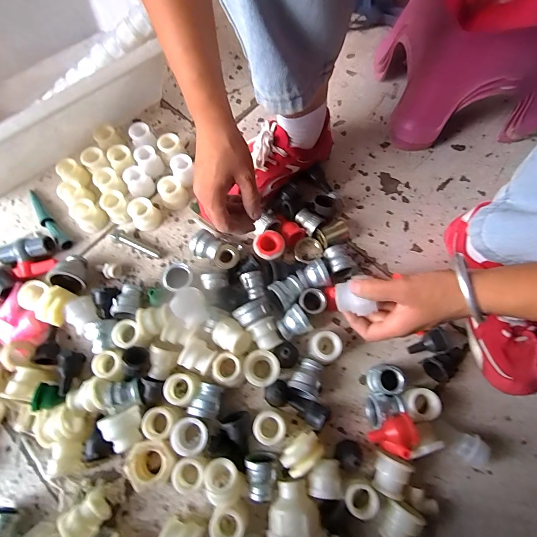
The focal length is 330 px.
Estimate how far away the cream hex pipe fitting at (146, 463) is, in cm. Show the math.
Endpoints: (123, 465), (174, 465)
Physical size ≈ 6.1 cm
Size in the image = 174 - 123 = 51 px
Depth = focal length × physical size / size in the image = 330 × 6.1 / 51 = 39.5 cm
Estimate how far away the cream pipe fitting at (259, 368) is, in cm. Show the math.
Endpoints: (261, 349), (261, 387)
Physical size ≈ 5.0 cm
Size in the image = 387 - 349 = 38 px
Depth = focal length × physical size / size in the image = 330 × 5.0 / 38 = 43.4 cm
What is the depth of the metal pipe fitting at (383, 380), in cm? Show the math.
Endpoints: (365, 379), (406, 380)
Physical size ≈ 5.1 cm
Size in the image = √((406 - 365)² + (380 - 379)²) = 41 px
Depth = focal length × physical size / size in the image = 330 × 5.1 / 41 = 41.0 cm
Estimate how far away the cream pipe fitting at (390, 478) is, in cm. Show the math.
Endpoints: (374, 464), (410, 479)
Physical size ≈ 4.5 cm
Size in the image = √((410 - 374)² + (479 - 464)²) = 39 px
Depth = focal length × physical size / size in the image = 330 × 4.5 / 39 = 38.1 cm
